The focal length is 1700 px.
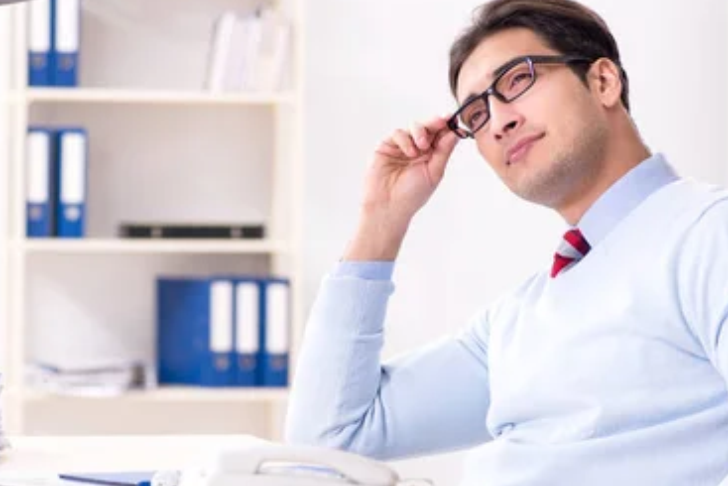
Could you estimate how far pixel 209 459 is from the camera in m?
1.54

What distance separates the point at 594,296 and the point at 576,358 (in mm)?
77

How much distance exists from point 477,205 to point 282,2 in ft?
2.58

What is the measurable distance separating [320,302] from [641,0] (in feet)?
9.32

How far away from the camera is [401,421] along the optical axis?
7.19 ft

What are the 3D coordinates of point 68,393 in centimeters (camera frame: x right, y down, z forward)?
(-73, 37, 416)

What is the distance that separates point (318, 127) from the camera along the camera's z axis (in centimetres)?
463

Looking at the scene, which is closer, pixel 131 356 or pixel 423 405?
pixel 423 405

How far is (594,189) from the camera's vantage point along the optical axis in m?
2.05

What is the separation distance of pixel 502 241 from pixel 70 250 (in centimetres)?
122

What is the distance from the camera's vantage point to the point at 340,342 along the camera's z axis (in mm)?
2172

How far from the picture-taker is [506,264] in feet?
15.6

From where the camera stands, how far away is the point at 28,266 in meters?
4.49

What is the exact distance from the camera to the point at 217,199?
4537 millimetres

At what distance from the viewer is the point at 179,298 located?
4309 millimetres

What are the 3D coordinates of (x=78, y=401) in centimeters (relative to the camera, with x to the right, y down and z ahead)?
(-75, 42, 444)

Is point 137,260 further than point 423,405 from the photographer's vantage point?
Yes

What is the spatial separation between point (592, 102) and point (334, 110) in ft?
8.50

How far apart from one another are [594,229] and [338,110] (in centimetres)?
267

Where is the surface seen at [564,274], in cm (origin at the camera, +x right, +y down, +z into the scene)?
(24, 4, 202)

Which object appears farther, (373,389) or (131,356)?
(131,356)
